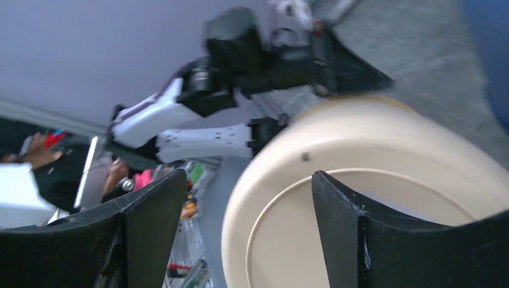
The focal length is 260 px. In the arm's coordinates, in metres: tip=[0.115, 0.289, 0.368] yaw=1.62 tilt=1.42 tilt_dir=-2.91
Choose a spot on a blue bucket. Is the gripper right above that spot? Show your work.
Blue bucket: at (481, 14)
Spot straight below the gripper: (461, 231)
Error right in the image ≈ 0.118 m
Error up in the image ≈ 0.131 m
Image right, in the arm's axes = (cos(yaw), sin(yaw)) = (cos(1.62), sin(1.62)) = (-0.049, 0.999)
Image up, in the arm's axes = (-sin(yaw), cos(yaw)) = (-0.999, -0.049)
Move = error right × image right + error up × image up = 0.118 × (-0.049, 0.999) + 0.131 × (-0.999, -0.049) = (-0.137, 0.111) m
New position = tip + move = (0.115, 0.289) + (-0.137, 0.111) = (-0.022, 0.400) m
Distance to move = √((-0.137)² + 0.111²) = 0.176 m
Lined up (within 0.02 m)? 0.176 ≥ 0.02, so no
